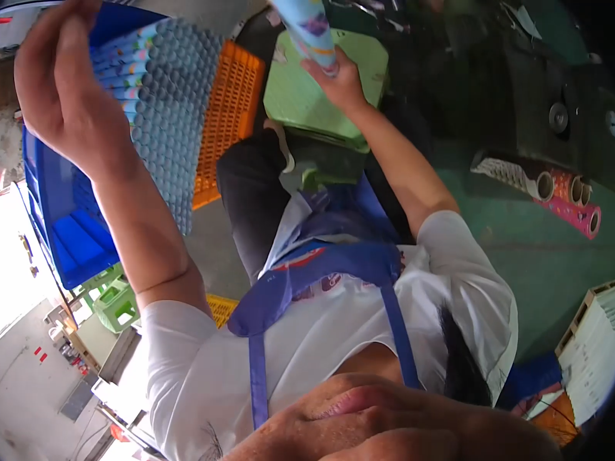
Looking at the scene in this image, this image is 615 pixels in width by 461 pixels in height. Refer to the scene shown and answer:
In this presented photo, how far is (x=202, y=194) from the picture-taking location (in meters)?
0.83

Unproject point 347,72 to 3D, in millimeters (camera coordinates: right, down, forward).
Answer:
(69, -248, 310)

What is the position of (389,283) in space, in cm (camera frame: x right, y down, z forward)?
(8.8, 5.6, 23.9)

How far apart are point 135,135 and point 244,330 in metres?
0.45

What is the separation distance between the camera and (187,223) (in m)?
0.68

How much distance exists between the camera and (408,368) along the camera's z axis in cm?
16.4

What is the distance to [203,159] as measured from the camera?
0.75 m

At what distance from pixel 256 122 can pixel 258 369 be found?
1.02 metres

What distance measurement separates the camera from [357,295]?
0.819 feet

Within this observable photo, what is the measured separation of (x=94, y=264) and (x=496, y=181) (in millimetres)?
1551

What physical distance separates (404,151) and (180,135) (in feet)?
1.69

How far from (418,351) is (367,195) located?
1.219 ft

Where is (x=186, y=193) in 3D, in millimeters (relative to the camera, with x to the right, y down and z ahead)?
(-356, -111, 627)

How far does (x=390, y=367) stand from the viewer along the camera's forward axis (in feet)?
0.58

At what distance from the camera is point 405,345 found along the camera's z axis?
18.2 cm

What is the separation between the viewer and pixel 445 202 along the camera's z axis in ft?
1.16

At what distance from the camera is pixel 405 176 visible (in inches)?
14.31

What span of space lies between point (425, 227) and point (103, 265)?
72.3 cm
